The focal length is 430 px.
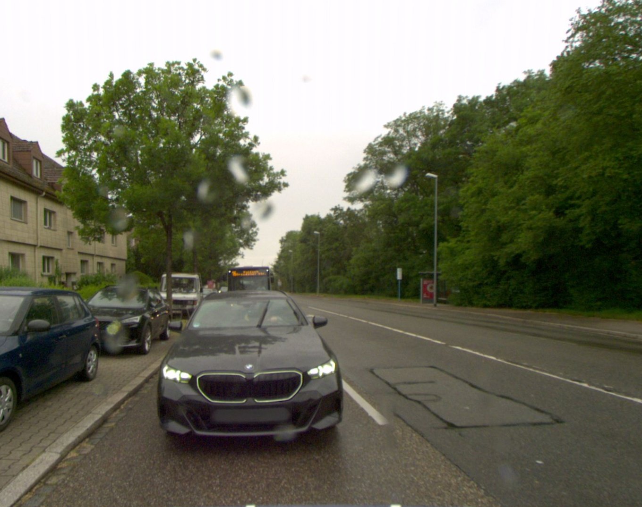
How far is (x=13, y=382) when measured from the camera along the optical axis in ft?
13.0

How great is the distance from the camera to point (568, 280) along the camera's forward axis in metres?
26.3

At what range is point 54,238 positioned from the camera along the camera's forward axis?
22630 mm

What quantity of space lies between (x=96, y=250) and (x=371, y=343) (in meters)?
25.5

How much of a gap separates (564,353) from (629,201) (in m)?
9.09

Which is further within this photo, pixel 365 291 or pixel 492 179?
pixel 365 291

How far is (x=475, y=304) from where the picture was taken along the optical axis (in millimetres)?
34515

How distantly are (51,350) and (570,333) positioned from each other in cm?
1707

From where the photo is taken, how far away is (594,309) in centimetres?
2420

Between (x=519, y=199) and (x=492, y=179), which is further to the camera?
(x=492, y=179)

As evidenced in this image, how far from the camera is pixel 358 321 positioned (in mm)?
18884

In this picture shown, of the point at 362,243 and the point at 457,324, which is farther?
the point at 362,243

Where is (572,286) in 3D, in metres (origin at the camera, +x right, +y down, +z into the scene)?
(13.31, 1.97, 26.07)

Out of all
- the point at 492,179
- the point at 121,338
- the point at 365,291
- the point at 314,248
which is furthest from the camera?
the point at 314,248

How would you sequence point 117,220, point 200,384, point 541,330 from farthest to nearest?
point 541,330 → point 117,220 → point 200,384

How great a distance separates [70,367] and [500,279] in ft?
97.1

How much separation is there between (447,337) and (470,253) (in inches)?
841

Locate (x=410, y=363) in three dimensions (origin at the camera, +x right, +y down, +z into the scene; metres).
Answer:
(1.71, 2.25, 8.91)

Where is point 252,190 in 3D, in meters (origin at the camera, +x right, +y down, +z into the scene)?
(-2.55, -2.17, 15.05)

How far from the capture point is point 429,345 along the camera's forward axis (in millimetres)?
11485

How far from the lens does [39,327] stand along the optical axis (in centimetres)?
520

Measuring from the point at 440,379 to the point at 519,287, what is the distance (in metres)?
23.8

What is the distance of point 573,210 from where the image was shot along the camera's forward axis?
2352 centimetres
